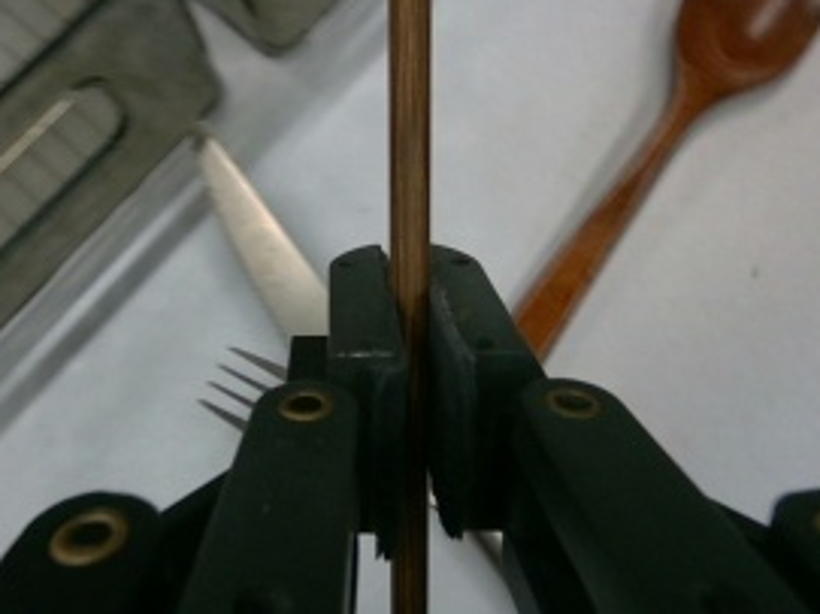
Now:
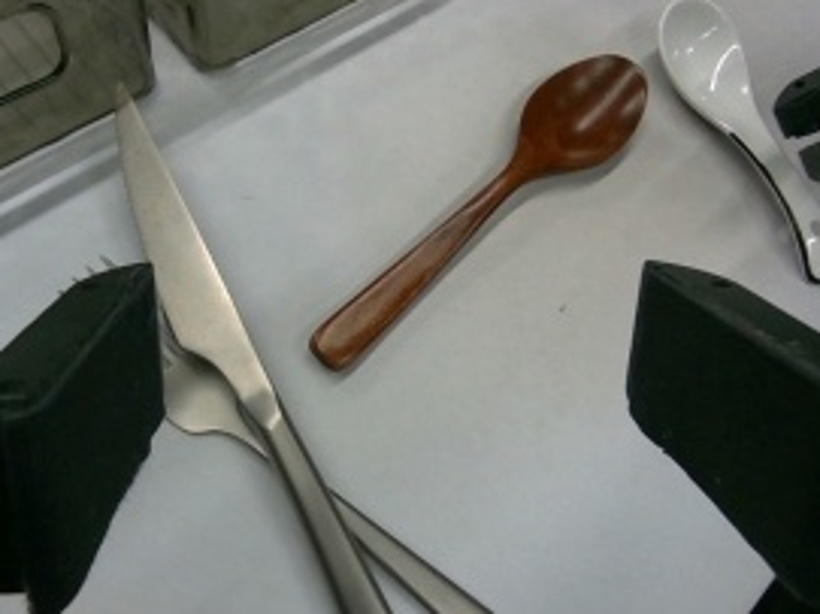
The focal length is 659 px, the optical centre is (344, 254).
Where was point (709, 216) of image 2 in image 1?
out of view
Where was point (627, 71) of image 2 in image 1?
out of view
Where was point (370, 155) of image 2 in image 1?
[492, 121]
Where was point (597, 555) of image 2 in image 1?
out of view
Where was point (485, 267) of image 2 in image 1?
[654, 239]
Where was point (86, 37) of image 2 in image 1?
[142, 85]
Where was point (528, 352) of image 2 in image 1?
[720, 336]
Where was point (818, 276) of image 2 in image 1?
out of view
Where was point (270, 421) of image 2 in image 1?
hidden
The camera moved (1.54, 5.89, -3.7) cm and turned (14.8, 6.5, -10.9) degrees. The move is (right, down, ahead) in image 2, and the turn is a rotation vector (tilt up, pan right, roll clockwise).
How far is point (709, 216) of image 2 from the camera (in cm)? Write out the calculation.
Match in image 1: out of view, so can't triangulate
Depth ≈ 26.5 cm
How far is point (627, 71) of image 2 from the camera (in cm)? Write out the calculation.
Match in image 1: out of view, so can't triangulate
Depth ≈ 26.8 cm
